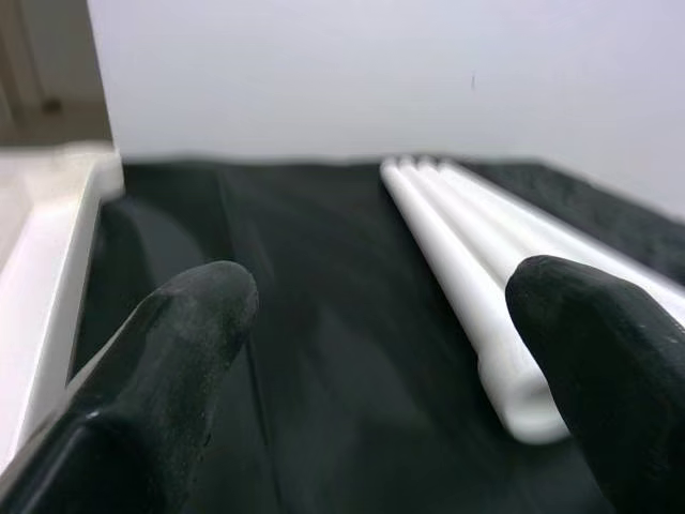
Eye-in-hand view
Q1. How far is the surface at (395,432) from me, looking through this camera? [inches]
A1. 9.0

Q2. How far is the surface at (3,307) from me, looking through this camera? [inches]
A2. 11.0

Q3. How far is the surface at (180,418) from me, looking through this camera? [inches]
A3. 2.5

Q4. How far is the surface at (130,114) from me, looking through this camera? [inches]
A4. 21.0

